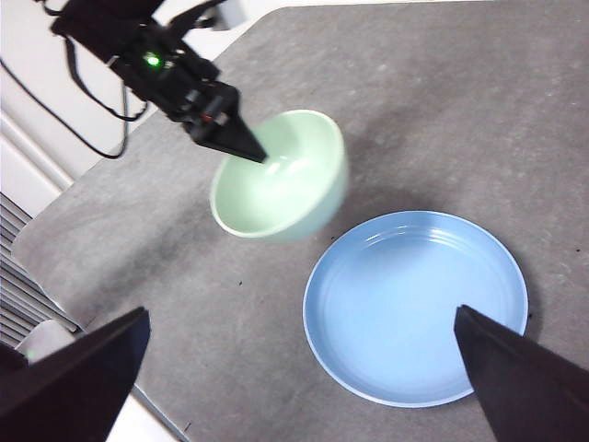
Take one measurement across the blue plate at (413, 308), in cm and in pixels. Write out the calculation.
Actual span ≈ 19.7 cm
Edge pixels: (342, 386), (481, 228)
Span in the image = √((481 − 342)² + (386 − 228)²) = 210 px
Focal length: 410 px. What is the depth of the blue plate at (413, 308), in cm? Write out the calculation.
Distance = focal length × actual span / span in the image = 410 × 19.7 / 210 = 38.5 cm
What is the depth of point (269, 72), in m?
0.801
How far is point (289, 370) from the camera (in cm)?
40.1
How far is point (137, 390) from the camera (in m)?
0.448
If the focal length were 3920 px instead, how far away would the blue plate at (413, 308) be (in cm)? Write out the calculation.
Distance = focal length × actual span / span in the image = 3920 × 19.7 / 210 = 367.7 cm
